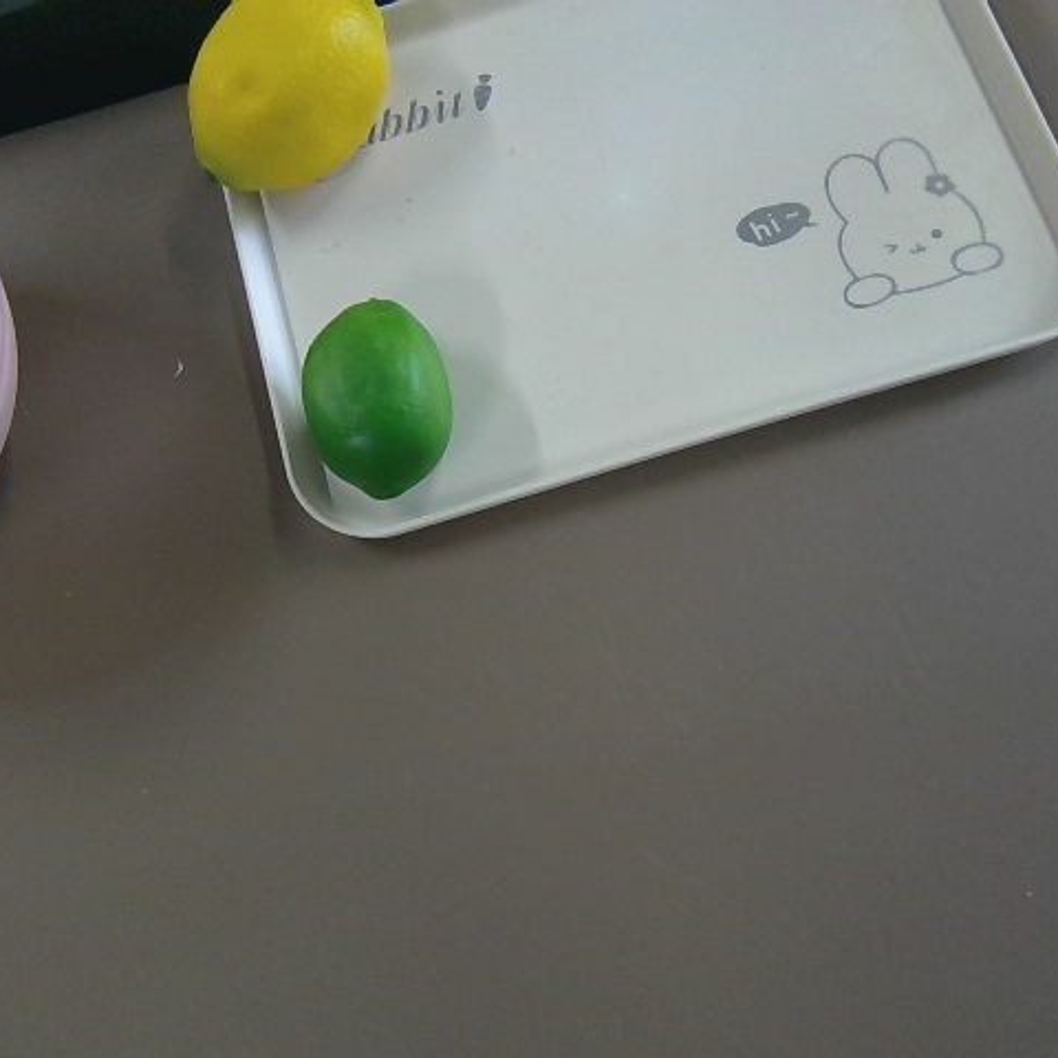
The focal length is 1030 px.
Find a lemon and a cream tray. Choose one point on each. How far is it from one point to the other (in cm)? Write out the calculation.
Lemon: at (289, 93), depth: about 37.4 cm
Cream tray: at (684, 243), depth: about 39.7 cm
Gap in the image plane: about 15.5 cm
Depth gap = 39.7 - 37.4 = 2.3 cm
Distance = sqrt(gap in the image plane^2 + depth gap^2) = sqrt(15.5^2 + 2.3^2) = 15.7 cm
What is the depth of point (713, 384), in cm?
38.0
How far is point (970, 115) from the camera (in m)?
0.396
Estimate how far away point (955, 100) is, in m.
0.398
